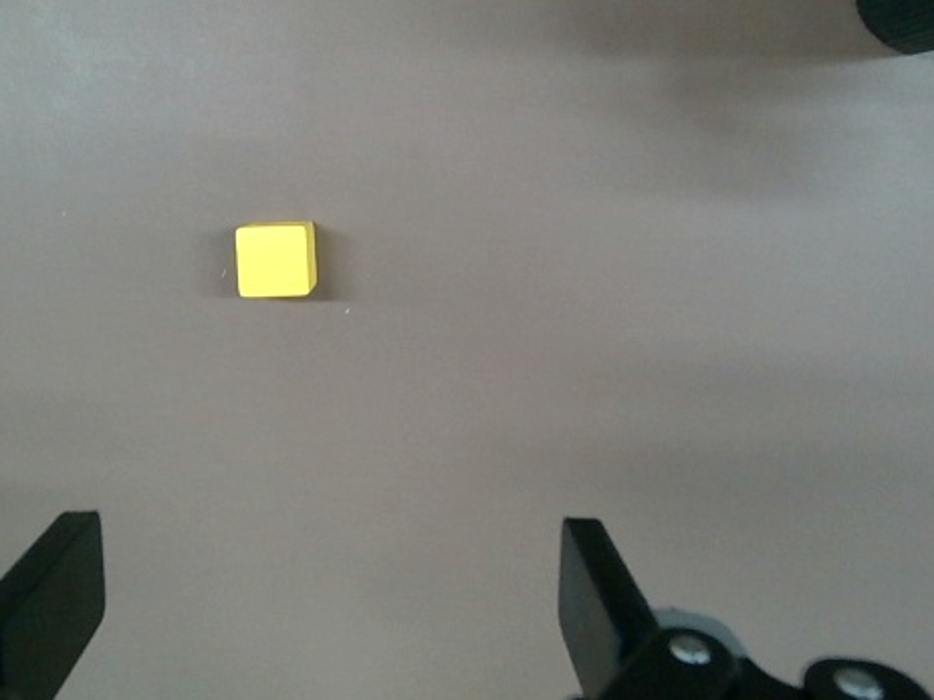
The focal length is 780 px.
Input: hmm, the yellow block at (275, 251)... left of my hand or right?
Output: left
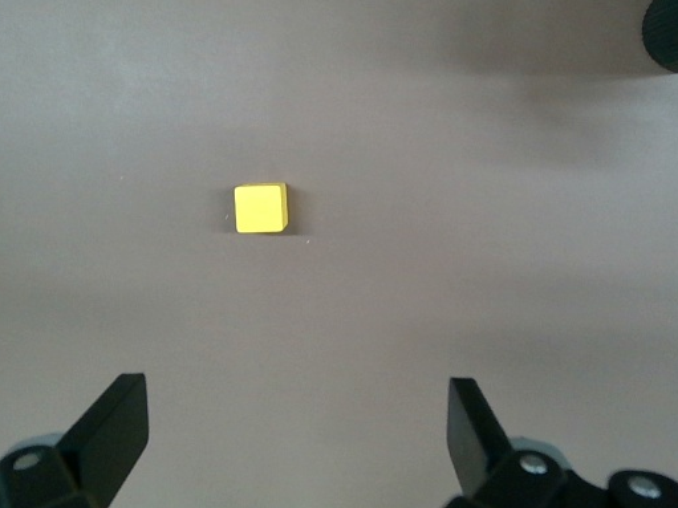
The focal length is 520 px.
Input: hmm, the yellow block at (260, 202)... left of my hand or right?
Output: left
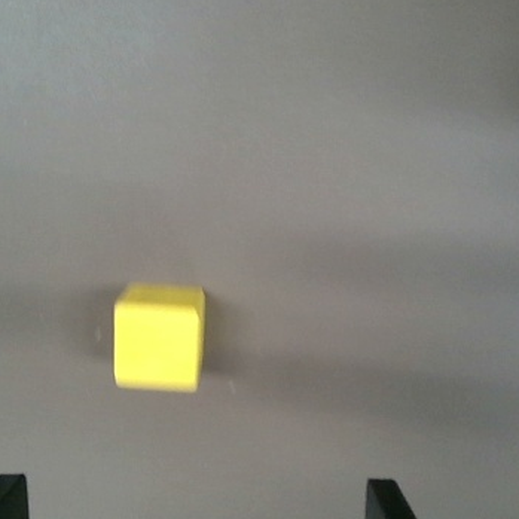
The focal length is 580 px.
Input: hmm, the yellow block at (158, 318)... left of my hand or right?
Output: left
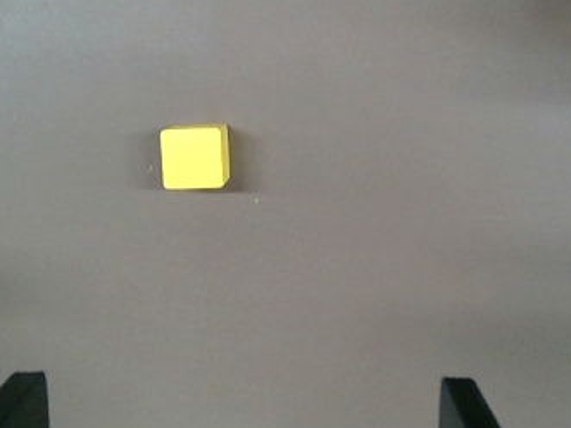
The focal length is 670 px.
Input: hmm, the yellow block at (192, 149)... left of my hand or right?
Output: left
